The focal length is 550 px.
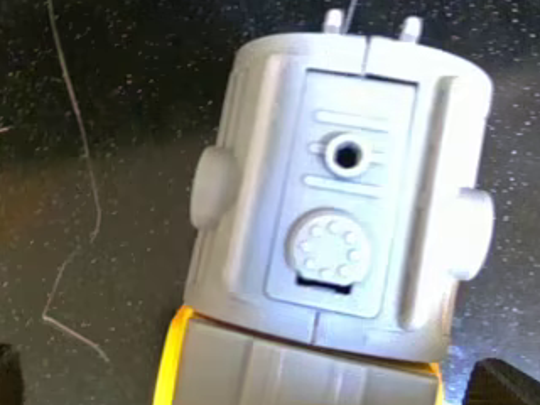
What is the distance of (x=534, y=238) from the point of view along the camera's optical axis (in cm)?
15.2

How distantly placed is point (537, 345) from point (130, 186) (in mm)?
119

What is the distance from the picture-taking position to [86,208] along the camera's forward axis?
0.16 meters

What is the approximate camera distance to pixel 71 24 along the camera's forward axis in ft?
0.54

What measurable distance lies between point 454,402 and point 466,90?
0.09m

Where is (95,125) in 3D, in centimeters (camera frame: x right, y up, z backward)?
(-5.3, 2.3, -16.1)

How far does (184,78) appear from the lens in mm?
162

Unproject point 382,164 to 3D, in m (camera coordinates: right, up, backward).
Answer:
(0.017, 0.006, -0.087)

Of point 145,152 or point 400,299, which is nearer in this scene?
point 400,299

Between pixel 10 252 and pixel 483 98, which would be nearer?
pixel 483 98

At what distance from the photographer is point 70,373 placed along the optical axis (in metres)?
0.15

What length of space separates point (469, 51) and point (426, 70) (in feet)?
0.26

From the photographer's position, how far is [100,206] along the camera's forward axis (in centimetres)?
15.8

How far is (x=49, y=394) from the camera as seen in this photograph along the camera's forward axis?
151 mm

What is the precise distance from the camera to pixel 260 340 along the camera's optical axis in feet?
0.28

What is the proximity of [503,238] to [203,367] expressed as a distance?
10.0cm

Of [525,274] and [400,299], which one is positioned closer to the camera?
[400,299]

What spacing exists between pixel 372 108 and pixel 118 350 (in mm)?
104

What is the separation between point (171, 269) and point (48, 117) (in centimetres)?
6.1

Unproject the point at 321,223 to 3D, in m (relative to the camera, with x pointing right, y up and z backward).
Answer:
(0.008, -0.003, -0.084)

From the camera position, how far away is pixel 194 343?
3.38 inches
